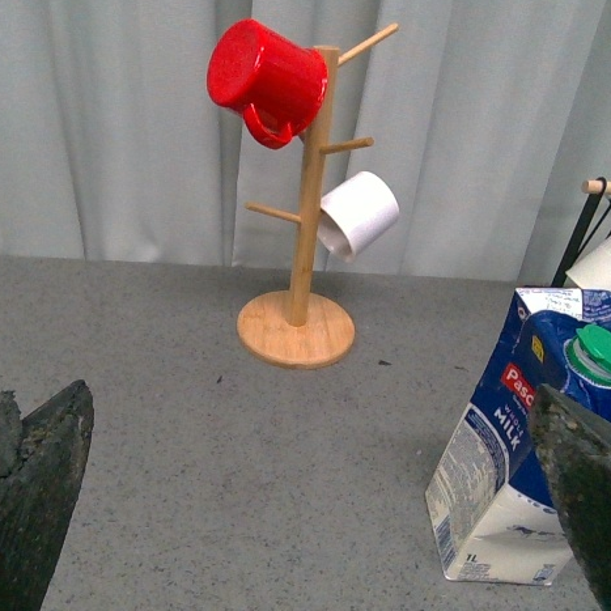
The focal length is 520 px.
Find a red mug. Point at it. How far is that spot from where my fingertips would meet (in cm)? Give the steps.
Where the fingertips would meet: pixel (310, 399), depth: about 10.2 cm
Red mug: pixel (272, 80), depth: about 37.5 cm
Ahead = object depth - fingertip depth = 37.5 - 10.2 = 27.3 cm
Right of the fingertips: about 0.0 cm
Down from the fingertips: about -18.0 cm
Straight-line distance = sqrt(ahead^2 + right^2 + down^2) = sqrt(27.3^2 + 0.0^2 + (-18.0)^2) = 32.7 cm
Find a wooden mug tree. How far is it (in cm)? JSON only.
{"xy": [295, 329], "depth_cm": 56.4}
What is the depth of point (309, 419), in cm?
47.4
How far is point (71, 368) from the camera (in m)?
0.51
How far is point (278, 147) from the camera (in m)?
0.40
